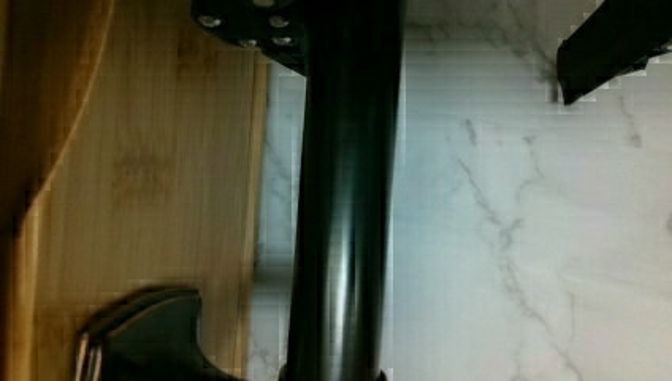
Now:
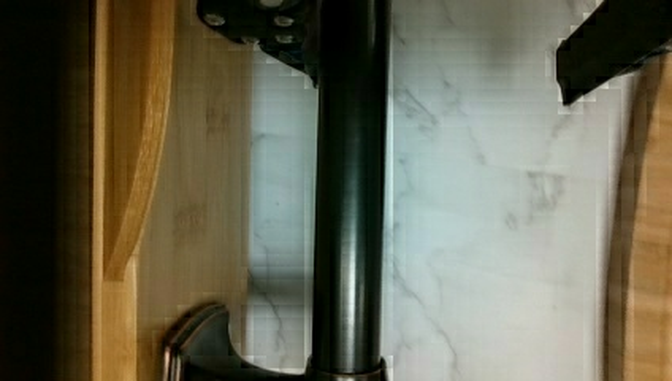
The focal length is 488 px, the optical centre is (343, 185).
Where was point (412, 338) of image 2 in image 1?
[531, 370]
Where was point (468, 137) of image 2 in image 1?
[621, 111]
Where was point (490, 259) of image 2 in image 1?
[644, 274]
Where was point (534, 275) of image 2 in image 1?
out of view
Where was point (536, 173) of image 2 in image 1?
out of view
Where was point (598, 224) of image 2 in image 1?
out of view
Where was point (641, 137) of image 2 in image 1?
out of view
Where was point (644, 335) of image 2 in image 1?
out of view
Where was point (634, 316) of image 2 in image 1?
out of view
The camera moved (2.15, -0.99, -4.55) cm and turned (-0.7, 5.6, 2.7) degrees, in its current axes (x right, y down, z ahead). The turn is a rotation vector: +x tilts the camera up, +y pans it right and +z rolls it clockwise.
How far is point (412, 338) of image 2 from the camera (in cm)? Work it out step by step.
Same point in image 1: (531, 370)
Lens distortion: small
Corrected for the turn = (531, 370) rotated by (0.7, -5.6, -2.7) degrees = (485, 350)
Shift in x = 485 - 412 = 73 px
Pixels from centre = 485 - 343 = 142 px
Depth = (focal length · move right - pixels from centre · move ahead) / shift = (488 · 2.15 - 142 · (-4.55)) / 73 = (1049.2 - (-646.1)) / 73 = 1695.3 / 73 = 23.2 cm
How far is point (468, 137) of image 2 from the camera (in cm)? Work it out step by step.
Same point in image 1: (621, 111)
Lens distortion: small
Corrected for the turn = (621, 111) rotated by (0.7, -5.6, -2.7) degrees = (558, 97)
Shift in x = 558 - 468 = 90 px
Pixels from centre = 558 - 343 = 215 px
Depth = (focal length · move right - pixels from centre · move ahead) / shift = (488 · 2.15 - 215 · (-4.55)) / 90 = (1049.2 - (-978.25)) / 90 = 2027.45 / 90 = 22.5 cm
